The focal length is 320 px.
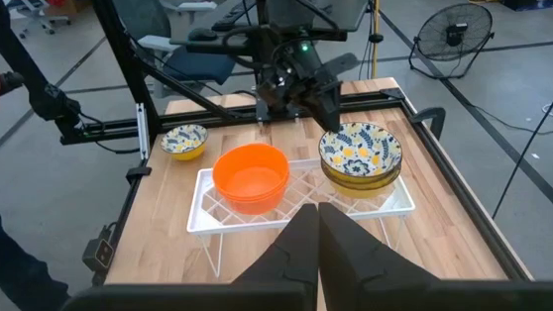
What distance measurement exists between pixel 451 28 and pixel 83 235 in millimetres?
2930

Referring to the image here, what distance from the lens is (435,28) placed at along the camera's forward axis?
2.590 metres

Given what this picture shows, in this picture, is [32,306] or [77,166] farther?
[77,166]

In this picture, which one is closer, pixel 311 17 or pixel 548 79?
pixel 311 17

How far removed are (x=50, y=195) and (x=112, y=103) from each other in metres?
1.057

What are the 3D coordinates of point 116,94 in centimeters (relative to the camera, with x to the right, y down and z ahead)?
(-142.9, -54.5, 293.6)

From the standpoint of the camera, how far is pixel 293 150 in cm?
84.1

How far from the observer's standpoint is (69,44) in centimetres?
415.6

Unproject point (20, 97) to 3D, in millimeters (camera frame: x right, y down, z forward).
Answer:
(-2434, -551, 3143)

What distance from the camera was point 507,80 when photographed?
2553 mm

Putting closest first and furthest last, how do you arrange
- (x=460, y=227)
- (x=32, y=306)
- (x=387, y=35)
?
(x=460, y=227), (x=32, y=306), (x=387, y=35)

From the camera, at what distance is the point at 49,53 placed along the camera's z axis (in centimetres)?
397.6

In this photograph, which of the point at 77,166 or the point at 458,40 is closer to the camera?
the point at 77,166

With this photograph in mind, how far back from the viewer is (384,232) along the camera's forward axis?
0.624 metres

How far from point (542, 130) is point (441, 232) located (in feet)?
6.786

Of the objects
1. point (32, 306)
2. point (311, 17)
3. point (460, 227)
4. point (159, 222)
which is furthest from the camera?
point (32, 306)

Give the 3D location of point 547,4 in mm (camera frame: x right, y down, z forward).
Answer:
(3225, -1796, 3691)

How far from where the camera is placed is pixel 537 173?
176.8cm

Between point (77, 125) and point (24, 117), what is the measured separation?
2.490 m

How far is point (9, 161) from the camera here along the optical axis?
7.745ft

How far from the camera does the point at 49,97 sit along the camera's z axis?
2.769ft

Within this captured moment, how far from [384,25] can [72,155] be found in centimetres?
338.6

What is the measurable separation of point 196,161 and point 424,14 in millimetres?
4034
